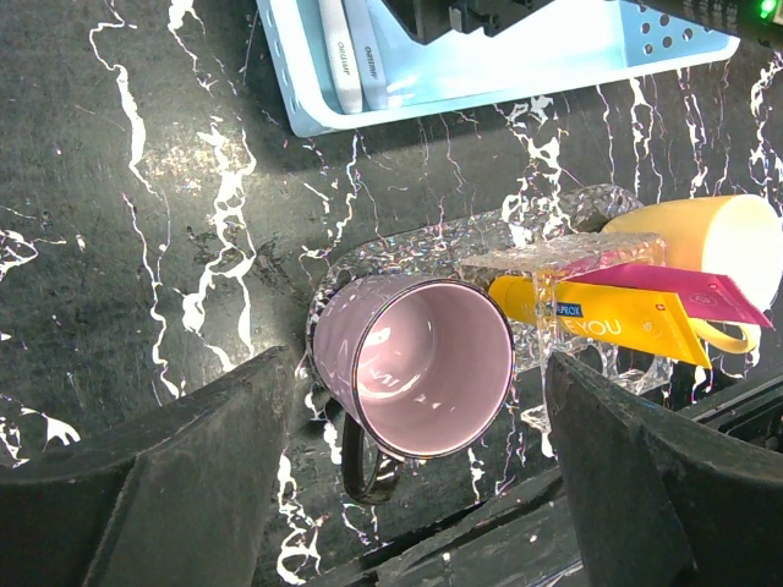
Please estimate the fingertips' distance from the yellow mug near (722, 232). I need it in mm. 251 mm
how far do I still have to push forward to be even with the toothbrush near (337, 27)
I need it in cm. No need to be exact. 23 cm
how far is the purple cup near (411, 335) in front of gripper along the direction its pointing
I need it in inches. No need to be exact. 4 in
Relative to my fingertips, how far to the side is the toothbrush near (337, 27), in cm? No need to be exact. 5 cm to the left
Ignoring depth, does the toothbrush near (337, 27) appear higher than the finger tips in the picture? yes
